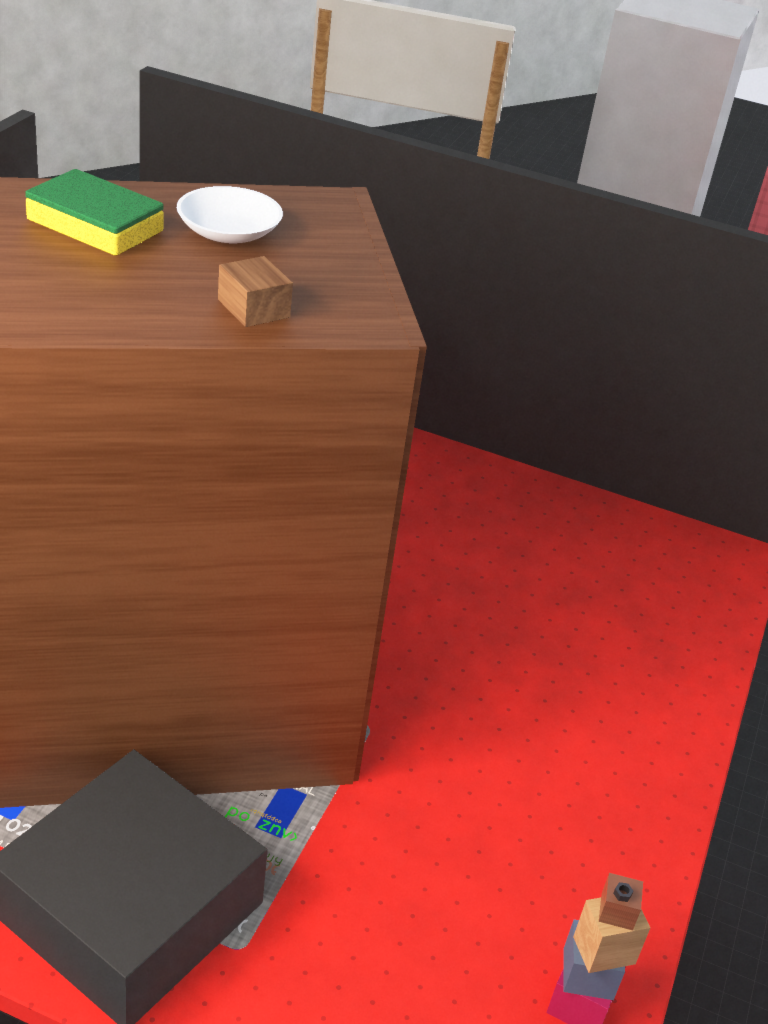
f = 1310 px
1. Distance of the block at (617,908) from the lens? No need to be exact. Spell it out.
One hundred three centimetres.
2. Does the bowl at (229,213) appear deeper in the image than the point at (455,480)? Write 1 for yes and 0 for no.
0
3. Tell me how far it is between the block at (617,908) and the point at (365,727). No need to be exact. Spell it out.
Thirty-two centimetres.
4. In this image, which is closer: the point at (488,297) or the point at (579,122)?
The point at (488,297).
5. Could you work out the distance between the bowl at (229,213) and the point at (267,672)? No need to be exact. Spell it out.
Forty-one centimetres.
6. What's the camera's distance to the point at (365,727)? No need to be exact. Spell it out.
One hundred twenty-six centimetres.
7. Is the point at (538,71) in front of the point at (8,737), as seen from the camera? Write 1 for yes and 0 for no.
0
